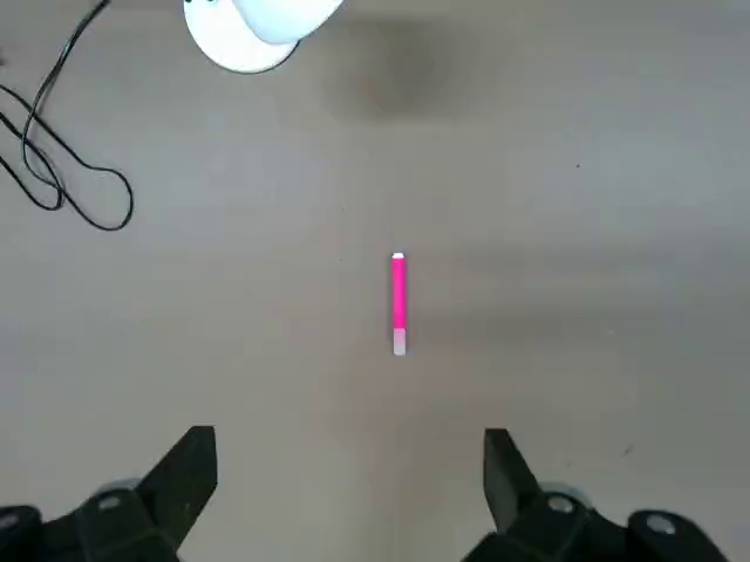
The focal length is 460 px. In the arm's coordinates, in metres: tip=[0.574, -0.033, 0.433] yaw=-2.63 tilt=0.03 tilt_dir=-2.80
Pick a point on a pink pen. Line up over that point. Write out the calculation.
Pink pen: at (400, 302)
Where the gripper would land: (366, 282)
Offset right in the image ≈ 0.042 m
Offset up in the image ≈ -0.025 m
Image right, in the arm's axes = (cos(yaw), sin(yaw)) = (cos(-2.63), sin(-2.63)) = (-0.872, -0.490)
Image up, in the arm's axes = (-sin(yaw), cos(yaw)) = (0.490, -0.872)
Move = offset right * image right + offset up * image up = 0.042 * (-0.872, -0.490) + (-0.025) * (0.490, -0.872) = (-0.049, 0.001) m
Goal = tip + move = (0.574, -0.033) + (-0.049, 0.001) = (0.525, -0.032) m
Distance to move = sqrt((-0.049)^2 + 0.001^2) = 0.049 m
Lined up before the move (within 0.02 m)? 0.049 >= 0.02, so no
